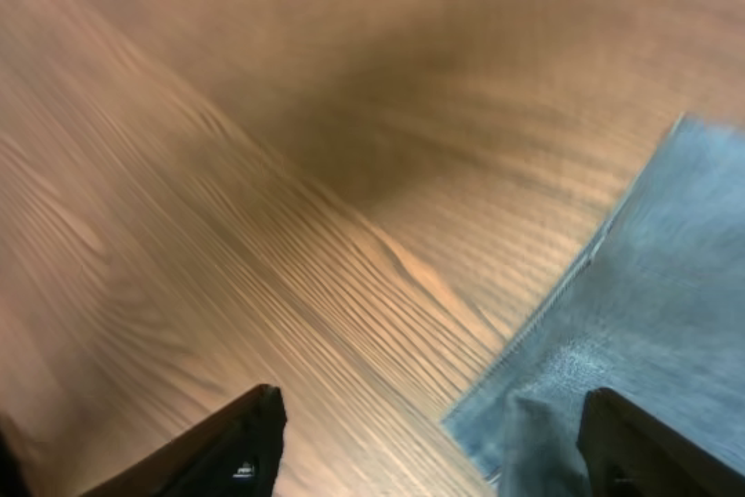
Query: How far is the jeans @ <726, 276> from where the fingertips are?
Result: The jeans @ <726, 276> lie roughly 193 mm from the fingertips.
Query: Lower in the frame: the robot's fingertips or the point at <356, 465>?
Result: In the frame, the point at <356, 465> appears lower than the robot's fingertips.
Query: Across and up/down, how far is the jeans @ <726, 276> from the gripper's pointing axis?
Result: In the end effector's frame, pointing the fingers straight at the jeans @ <726, 276> calls for a shift of 145 mm right and 34 mm down.
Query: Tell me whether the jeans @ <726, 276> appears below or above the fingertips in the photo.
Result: The jeans @ <726, 276> appears above the fingertips in the photo.
